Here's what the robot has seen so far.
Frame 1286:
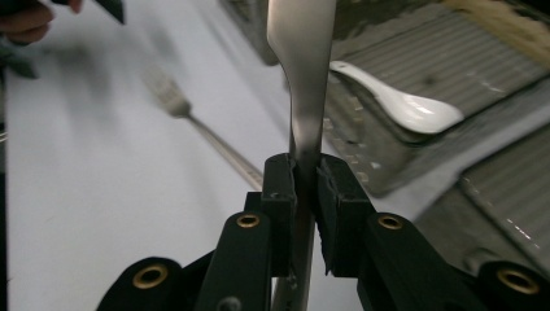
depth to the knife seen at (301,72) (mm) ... 88
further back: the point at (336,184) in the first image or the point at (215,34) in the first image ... point at (215,34) in the first image
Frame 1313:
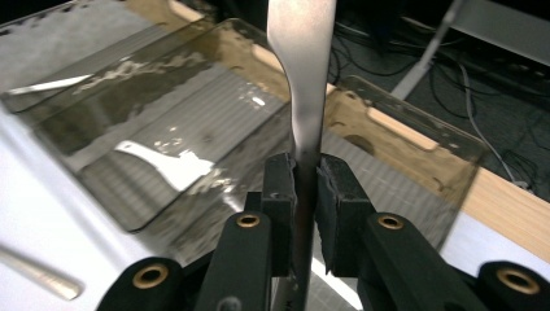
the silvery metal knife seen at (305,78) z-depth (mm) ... 88
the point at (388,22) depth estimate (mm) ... 1359
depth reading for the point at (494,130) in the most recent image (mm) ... 1238
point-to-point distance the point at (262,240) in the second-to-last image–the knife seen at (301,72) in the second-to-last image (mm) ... 53
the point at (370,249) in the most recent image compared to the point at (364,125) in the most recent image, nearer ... point at (370,249) in the most recent image
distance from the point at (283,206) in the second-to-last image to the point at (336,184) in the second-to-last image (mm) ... 18
